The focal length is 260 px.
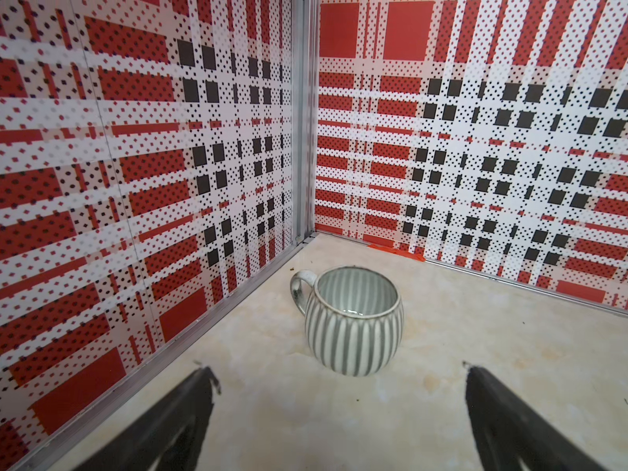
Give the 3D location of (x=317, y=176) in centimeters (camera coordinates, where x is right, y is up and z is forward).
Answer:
(1.1, 11.8, 56.2)

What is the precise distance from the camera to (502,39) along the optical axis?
0.351 m

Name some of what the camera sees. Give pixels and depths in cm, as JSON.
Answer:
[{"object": "striped mug", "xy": [351, 326], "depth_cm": 23.3}]

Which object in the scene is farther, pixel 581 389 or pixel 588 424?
pixel 581 389

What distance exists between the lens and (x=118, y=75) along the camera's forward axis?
25.3 cm

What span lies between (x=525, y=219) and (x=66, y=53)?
597 mm

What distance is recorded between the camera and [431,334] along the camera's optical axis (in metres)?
0.318

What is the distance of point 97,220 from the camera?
0.266 metres

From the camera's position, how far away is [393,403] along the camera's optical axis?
0.244 meters

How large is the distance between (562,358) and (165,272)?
48.3 cm

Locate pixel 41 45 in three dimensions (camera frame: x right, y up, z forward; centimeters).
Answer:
(-19.3, 12.7, 20.9)

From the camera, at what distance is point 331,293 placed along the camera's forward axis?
11.81 inches

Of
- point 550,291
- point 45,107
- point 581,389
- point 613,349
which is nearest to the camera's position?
point 45,107

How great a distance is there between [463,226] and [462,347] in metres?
0.246

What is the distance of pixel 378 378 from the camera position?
266 millimetres

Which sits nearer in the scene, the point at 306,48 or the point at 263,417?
the point at 263,417

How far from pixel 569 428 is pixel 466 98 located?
0.409 meters

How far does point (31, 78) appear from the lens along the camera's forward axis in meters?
0.209
